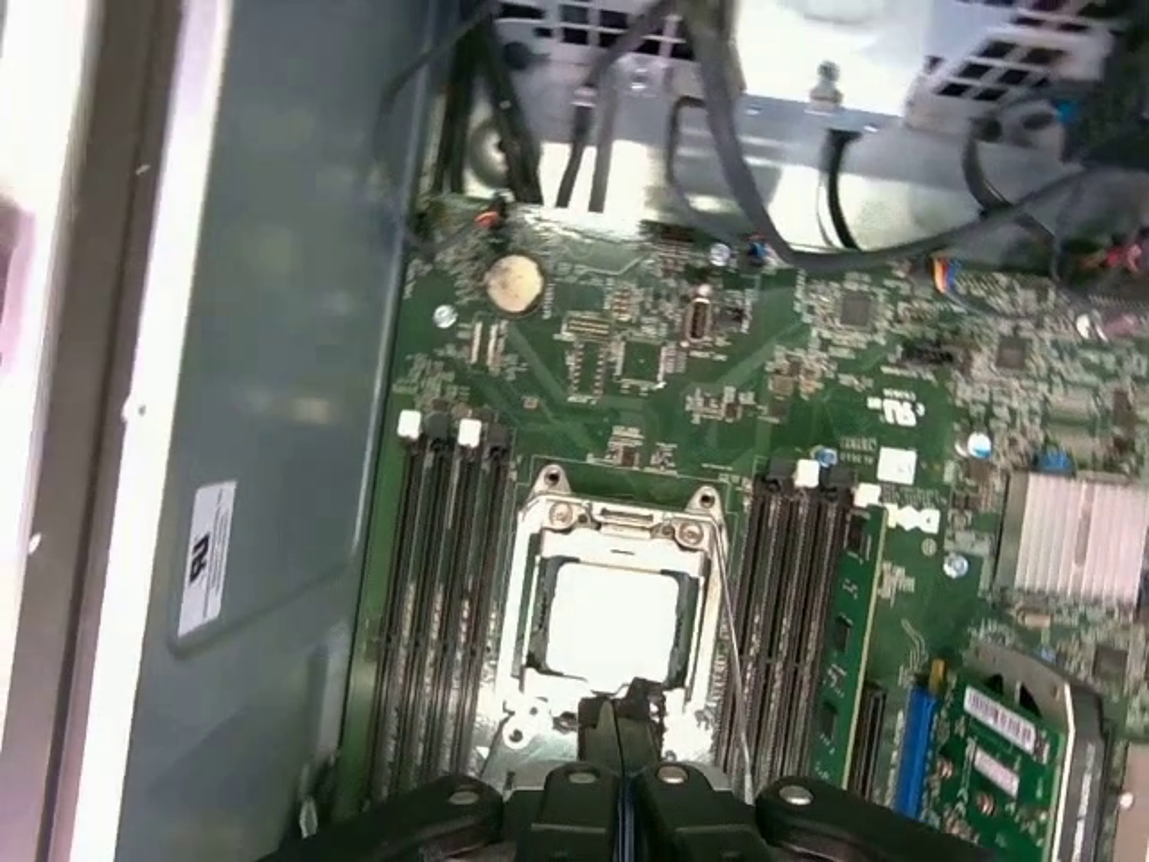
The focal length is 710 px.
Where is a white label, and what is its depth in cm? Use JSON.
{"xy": [210, 559], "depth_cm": 15.0}
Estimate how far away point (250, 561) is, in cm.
16.9
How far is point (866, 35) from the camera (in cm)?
17.5
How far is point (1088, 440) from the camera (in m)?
0.26
